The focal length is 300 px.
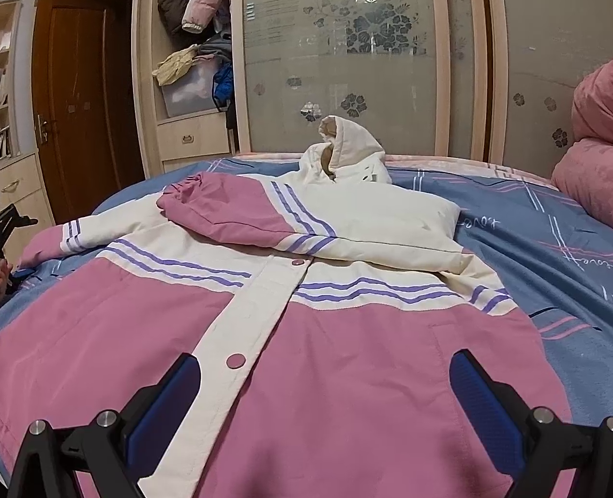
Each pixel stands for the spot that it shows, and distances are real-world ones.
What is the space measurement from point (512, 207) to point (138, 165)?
2562 millimetres

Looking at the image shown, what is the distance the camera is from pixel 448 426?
0.468 ft

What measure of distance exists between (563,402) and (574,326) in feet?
0.374

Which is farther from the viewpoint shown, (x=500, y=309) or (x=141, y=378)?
(x=500, y=309)

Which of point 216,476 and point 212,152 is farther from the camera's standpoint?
point 212,152

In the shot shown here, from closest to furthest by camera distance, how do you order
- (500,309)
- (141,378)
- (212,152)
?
(141,378)
(500,309)
(212,152)

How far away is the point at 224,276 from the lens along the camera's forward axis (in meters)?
0.325

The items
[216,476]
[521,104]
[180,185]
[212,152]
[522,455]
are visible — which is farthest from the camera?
[212,152]

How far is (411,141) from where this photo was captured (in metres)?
1.006

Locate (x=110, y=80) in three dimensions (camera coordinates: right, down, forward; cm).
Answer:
(-151.3, -130.7, 162.8)

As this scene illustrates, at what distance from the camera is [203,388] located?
0.184 m

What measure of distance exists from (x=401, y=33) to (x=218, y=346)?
3.656ft

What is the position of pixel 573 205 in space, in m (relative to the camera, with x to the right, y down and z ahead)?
(0.688, -0.130, 0.537)

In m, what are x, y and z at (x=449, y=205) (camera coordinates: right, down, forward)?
(0.221, -0.071, 0.426)

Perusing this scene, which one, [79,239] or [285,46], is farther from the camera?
[285,46]

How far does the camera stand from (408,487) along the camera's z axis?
0.116 meters

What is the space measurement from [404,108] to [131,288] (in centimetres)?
102.2

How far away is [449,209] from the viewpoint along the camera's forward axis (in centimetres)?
41.2

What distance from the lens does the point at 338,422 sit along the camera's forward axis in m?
0.160

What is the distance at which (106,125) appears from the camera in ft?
5.675

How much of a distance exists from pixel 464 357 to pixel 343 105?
1.085 m

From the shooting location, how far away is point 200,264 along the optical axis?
13.88 inches

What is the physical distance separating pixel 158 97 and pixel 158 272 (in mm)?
1361
